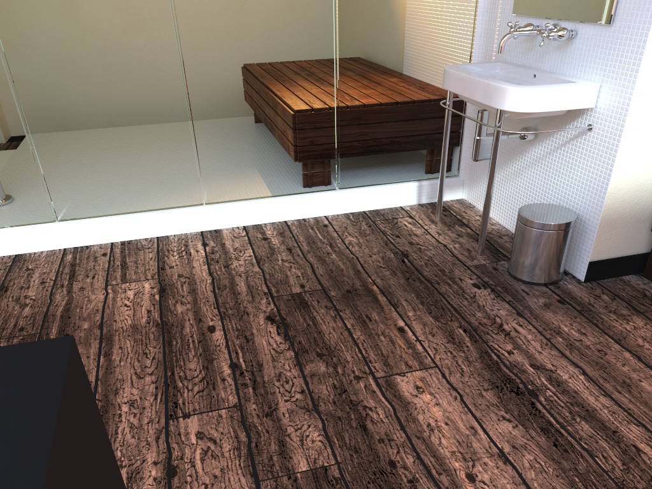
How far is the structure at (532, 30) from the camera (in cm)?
215.4
